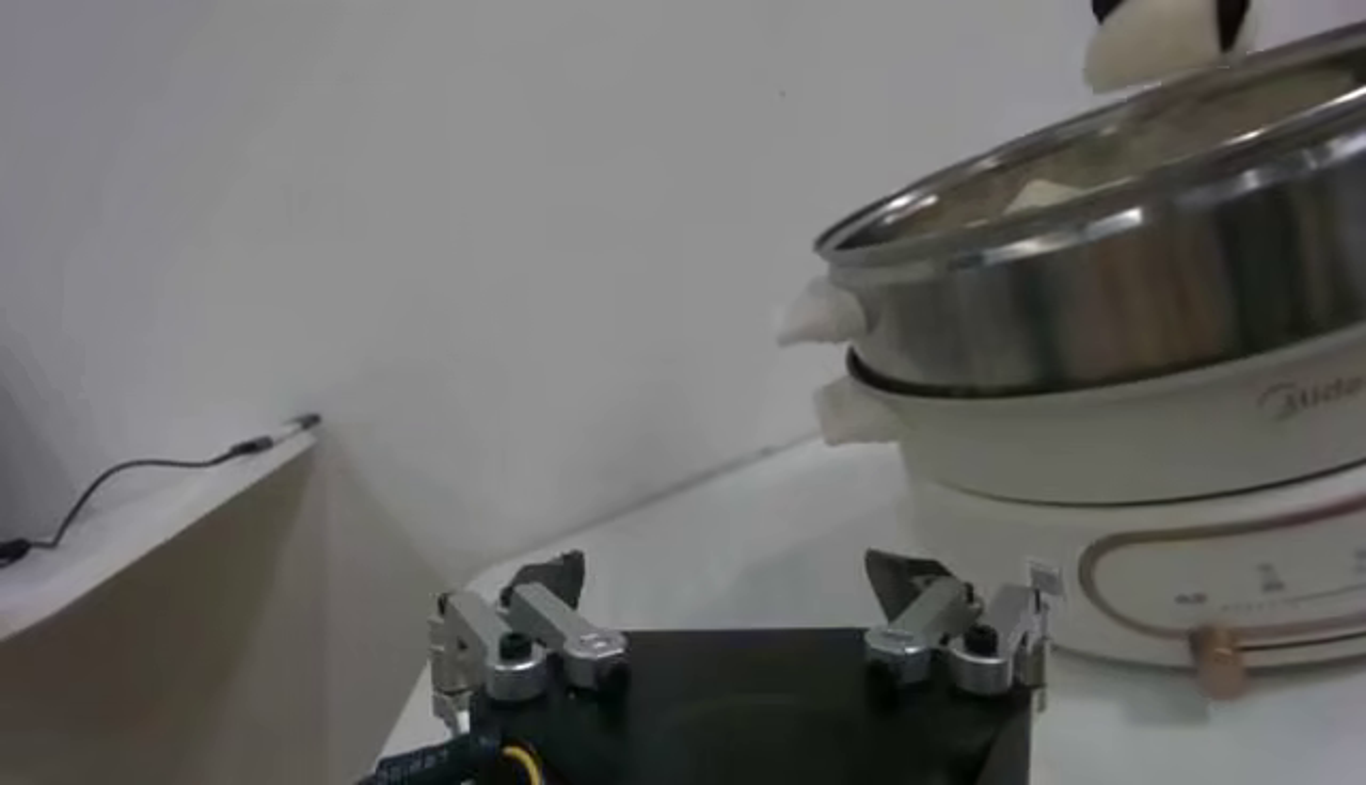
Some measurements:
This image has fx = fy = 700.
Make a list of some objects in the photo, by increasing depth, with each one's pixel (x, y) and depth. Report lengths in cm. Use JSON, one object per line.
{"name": "white electric cooker", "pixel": [1115, 357], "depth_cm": 25.7}
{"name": "white shelf", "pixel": [45, 583], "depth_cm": 44.6}
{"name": "black cable", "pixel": [11, 551], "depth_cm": 61.3}

